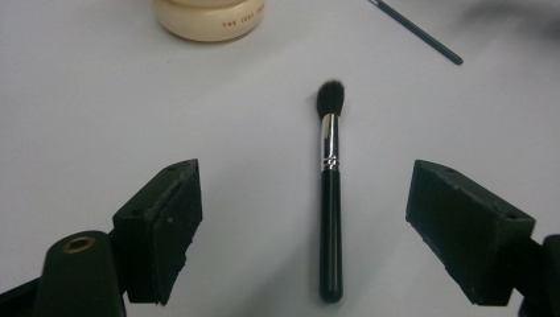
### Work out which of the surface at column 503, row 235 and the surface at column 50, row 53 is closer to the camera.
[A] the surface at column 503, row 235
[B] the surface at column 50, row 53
[A]

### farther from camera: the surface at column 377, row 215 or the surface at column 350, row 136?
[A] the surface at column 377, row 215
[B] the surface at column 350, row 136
[B]

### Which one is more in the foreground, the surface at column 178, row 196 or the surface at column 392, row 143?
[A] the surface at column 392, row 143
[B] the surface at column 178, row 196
[B]

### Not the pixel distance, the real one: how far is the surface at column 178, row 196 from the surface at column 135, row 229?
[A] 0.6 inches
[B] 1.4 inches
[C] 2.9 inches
[A]

